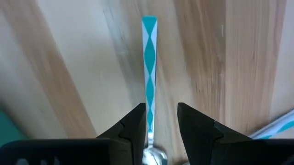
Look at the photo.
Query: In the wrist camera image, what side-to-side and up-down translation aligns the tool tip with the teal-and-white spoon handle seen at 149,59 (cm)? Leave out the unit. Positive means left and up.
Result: (+0.9, +3.4)
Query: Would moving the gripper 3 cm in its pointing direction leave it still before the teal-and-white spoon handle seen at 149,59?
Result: No.
